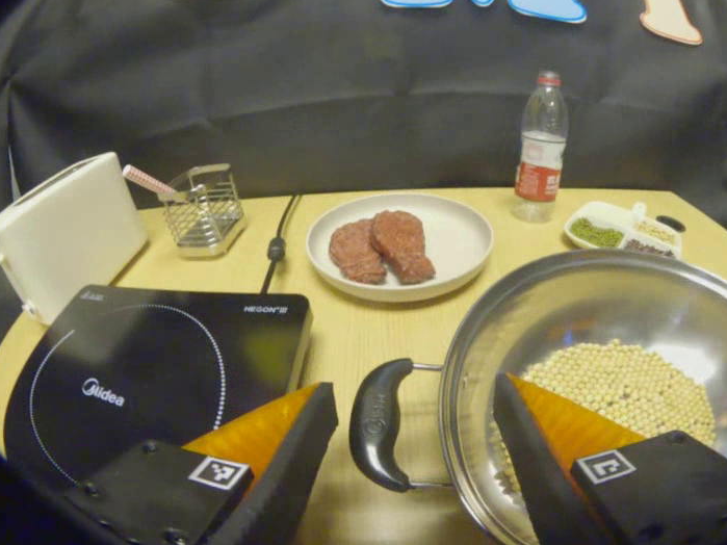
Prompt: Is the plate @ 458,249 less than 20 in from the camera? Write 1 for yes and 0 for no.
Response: 1

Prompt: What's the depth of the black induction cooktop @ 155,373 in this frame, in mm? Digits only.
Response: 196

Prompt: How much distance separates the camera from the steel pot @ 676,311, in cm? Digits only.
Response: 18.6

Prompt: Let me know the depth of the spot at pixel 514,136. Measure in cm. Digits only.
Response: 47.0

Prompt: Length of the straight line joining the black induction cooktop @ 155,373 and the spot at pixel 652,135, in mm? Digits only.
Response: 818

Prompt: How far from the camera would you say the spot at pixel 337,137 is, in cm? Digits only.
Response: 50.3

